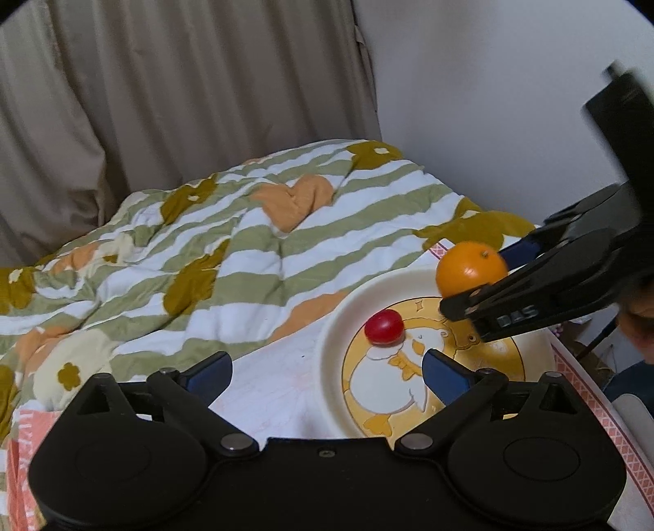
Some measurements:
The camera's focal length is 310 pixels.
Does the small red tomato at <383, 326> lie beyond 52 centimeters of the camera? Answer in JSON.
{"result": false}
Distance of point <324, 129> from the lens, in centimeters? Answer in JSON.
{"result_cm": 126.7}
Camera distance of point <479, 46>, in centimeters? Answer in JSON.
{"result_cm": 53.2}
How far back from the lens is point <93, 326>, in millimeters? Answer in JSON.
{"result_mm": 547}
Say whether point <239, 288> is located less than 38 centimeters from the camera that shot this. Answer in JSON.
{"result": false}
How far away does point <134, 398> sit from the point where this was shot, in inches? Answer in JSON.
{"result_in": 3.3}
